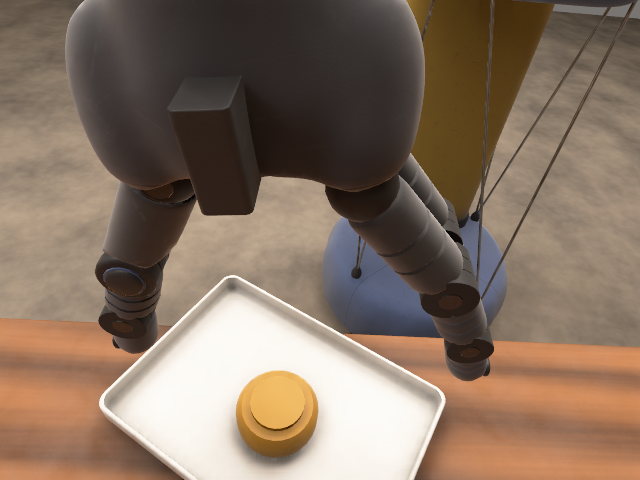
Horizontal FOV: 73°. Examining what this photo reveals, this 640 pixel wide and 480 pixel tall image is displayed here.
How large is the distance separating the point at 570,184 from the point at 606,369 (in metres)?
1.81

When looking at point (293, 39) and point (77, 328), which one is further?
point (77, 328)

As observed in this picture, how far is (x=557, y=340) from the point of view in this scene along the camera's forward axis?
4.327ft

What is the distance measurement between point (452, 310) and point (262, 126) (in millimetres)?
111

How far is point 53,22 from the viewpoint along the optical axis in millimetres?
2736

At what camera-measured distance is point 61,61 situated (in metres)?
2.37

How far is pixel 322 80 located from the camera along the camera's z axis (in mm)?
112

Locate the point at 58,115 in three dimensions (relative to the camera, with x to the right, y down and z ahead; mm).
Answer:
(-1193, -568, 1986)

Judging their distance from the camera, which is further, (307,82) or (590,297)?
(590,297)

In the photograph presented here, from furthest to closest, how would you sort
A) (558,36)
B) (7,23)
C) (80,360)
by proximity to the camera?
1. (558,36)
2. (7,23)
3. (80,360)

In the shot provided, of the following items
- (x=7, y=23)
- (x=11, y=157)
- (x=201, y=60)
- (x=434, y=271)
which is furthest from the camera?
(x=7, y=23)

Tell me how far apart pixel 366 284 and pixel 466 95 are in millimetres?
528

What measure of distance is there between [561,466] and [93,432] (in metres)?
0.32

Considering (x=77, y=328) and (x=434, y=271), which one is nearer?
(x=434, y=271)

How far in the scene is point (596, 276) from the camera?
152.4 cm

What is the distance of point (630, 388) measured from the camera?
0.34 metres

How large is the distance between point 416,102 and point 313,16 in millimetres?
39

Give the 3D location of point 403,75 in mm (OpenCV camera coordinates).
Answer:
(23, -45, 120)

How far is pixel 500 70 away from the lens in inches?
38.75

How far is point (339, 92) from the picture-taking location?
0.377ft

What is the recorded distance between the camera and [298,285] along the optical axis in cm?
139.2

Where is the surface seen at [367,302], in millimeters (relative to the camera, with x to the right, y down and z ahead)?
(126, 165, 1152)

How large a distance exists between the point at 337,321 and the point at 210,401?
1014 millimetres
